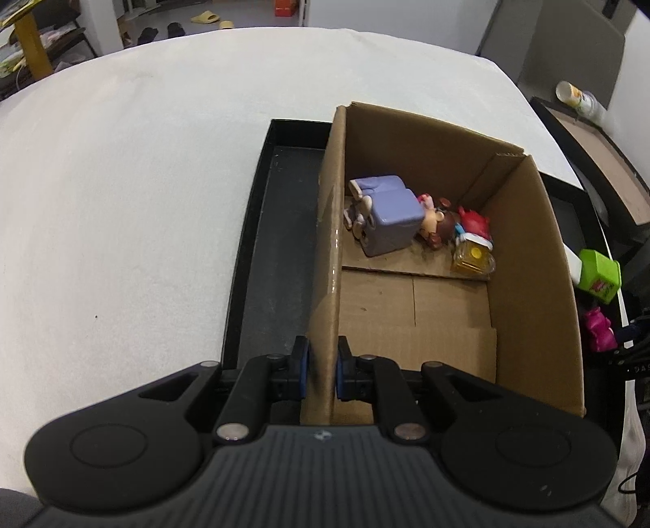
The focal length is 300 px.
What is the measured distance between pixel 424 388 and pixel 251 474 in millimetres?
64

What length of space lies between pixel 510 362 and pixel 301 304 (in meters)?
0.162

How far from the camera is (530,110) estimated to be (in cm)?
42.2

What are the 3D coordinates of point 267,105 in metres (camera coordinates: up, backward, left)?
(0.202, -0.326, 0.066)

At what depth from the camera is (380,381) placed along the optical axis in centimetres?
8.4

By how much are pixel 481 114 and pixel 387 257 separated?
34.5cm

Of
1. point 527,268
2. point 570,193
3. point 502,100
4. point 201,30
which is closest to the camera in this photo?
point 527,268

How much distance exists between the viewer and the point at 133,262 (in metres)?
0.223

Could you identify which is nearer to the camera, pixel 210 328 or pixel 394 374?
pixel 394 374

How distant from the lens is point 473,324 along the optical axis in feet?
0.690

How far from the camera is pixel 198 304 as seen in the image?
0.214 metres

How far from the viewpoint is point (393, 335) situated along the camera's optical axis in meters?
0.195

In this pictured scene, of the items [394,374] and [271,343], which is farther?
[271,343]

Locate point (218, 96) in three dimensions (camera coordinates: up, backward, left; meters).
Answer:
(0.228, -0.331, 0.133)

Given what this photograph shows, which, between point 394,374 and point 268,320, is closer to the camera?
point 394,374

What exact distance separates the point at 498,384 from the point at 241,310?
0.654 feet

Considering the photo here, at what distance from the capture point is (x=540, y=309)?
0.160 meters

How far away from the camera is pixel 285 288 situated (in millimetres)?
224

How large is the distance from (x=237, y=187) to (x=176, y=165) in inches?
3.08

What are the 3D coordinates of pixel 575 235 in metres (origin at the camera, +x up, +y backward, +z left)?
(0.048, -0.290, -0.331)

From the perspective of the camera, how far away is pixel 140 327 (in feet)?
0.659

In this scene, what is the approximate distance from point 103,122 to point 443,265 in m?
0.456

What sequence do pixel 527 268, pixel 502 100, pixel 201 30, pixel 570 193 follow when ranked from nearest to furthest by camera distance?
pixel 527 268, pixel 570 193, pixel 502 100, pixel 201 30
